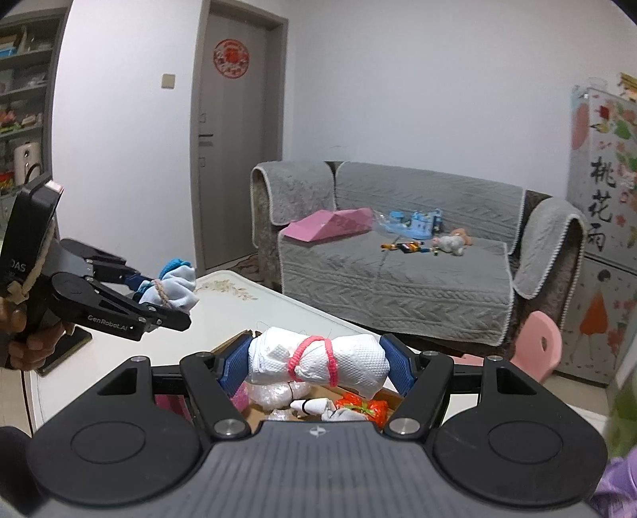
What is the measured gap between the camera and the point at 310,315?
2.112 ft

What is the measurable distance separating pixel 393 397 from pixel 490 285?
0.833 meters

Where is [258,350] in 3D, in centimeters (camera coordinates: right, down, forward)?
(-2.5, 3.4, 12.3)

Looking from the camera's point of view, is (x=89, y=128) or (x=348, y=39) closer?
(x=89, y=128)

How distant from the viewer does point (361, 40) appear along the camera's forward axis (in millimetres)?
1537

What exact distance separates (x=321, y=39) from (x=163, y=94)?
121.6 cm

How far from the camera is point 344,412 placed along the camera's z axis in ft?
1.057

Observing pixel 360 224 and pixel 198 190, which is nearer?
pixel 360 224

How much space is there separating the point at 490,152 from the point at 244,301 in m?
1.508

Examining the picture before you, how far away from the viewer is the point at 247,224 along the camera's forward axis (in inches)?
87.93

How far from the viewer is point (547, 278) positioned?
803 mm

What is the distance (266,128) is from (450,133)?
1.357 m

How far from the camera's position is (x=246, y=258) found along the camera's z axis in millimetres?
2302

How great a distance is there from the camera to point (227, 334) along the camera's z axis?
560 millimetres

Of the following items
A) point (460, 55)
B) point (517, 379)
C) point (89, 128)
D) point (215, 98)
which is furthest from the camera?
point (215, 98)

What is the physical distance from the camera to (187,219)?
169.6 cm

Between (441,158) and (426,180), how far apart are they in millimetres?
181

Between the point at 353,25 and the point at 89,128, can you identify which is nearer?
the point at 89,128

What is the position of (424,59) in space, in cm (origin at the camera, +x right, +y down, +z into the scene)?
(65.6, -128.3, 137.2)

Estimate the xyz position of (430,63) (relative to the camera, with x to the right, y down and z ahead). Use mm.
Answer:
(686, -1247, 1361)

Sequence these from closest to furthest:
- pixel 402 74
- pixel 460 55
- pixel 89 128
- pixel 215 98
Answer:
pixel 89 128 < pixel 460 55 < pixel 402 74 < pixel 215 98

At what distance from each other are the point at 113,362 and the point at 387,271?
3.334 ft

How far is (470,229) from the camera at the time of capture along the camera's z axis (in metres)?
1.404
